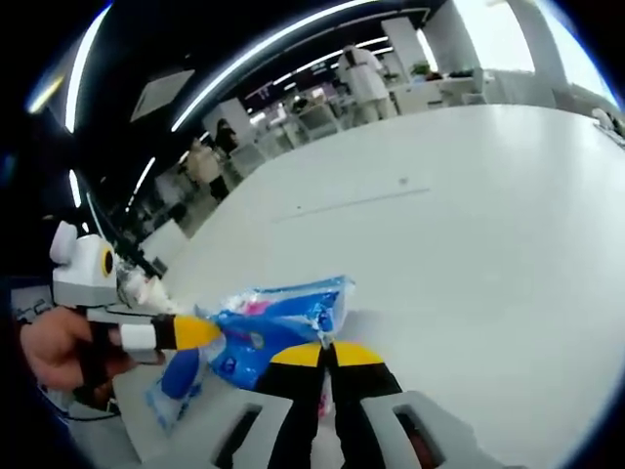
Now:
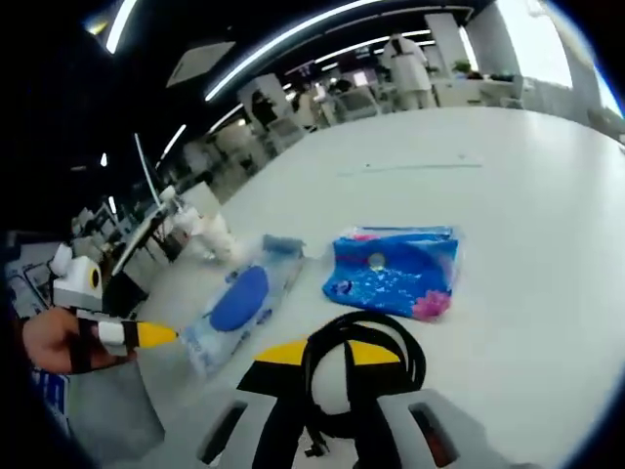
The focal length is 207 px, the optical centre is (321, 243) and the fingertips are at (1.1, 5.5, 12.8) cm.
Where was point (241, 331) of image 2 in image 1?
[181, 401]
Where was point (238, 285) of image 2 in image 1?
[177, 358]
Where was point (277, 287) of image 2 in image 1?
[201, 364]
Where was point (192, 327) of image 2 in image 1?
[150, 392]
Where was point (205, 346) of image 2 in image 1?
[160, 410]
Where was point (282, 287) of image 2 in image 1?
[204, 365]
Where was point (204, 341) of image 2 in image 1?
[159, 406]
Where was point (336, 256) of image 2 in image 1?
[224, 332]
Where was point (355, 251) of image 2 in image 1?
[237, 328]
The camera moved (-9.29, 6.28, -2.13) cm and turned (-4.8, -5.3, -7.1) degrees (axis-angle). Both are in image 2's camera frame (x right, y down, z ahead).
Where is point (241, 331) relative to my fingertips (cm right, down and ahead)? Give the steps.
Same point in image 1: (181, 401)
Lens distortion: too large to triangulate
Depth ~ 21.2 cm
Right of the camera ~ -9.3 cm
Down from the camera ~ 10.3 cm
From the fingertips = (right, down, depth) - fingertips = (-9.3, 10.3, 21.2) - (1.1, 5.5, 12.8) = (-10.4, 4.8, 8.4) cm
Between the fingers? no
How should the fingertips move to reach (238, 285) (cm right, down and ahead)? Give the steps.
Same point in image 1: (177, 358)
Lens distortion: too large to triangulate
Depth ~ 27.2 cm
Right of the camera ~ -11.7 cm
Down from the camera ~ 6.0 cm
From the fingertips = (right, down, depth) - fingertips = (-11.7, 6.0, 27.2) - (1.1, 5.5, 12.8) = (-12.8, 0.5, 14.4) cm
Between the fingers? no
